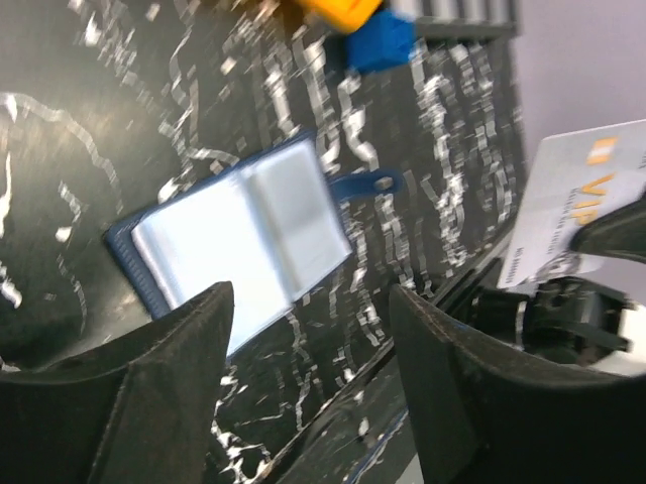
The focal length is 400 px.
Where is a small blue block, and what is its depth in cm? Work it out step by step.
Location: (380, 45)
Opposite edges: (345, 41), (413, 41)
Span in pixels = 413 - 345 = 68 px
Actual span: about 5.3 cm
Depth = focal length * actual span / span in pixels = 400 * 5.3 / 68 = 31.2 cm
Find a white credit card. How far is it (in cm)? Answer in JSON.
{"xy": [588, 171], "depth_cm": 15.3}
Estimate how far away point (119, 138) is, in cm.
19.9
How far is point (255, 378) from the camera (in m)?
0.264
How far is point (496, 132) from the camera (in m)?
0.538
